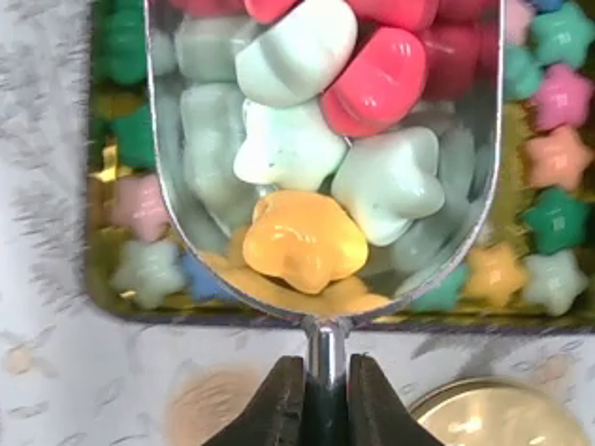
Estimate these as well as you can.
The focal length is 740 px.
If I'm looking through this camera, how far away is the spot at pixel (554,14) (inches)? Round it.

roughly 10in

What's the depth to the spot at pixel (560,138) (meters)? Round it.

roughly 0.26m

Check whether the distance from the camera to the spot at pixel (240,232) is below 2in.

no

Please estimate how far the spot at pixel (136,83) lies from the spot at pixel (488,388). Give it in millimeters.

roughly 162mm

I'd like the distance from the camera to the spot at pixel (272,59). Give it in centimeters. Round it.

roughly 13cm

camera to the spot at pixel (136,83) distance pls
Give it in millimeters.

roughly 253mm

